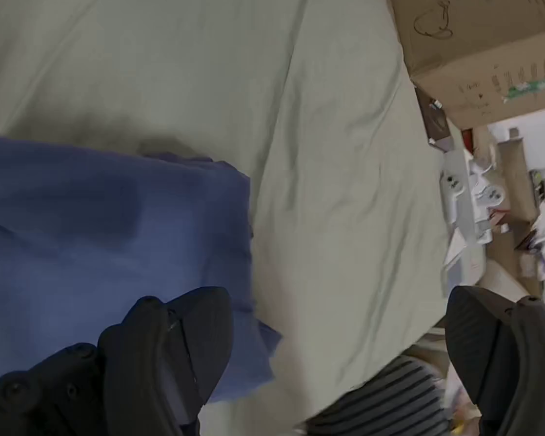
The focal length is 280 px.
The depth of the spot at pixel <529, 25> is 31.9cm.
The estimated distance from the spot at pixel <176, 137> to the spot at pixel <329, 39> is 30.8cm.
The 3D distance between the spot at pixel <530, 234> and the spot at pixel <397, 97> comes to 144.1cm.
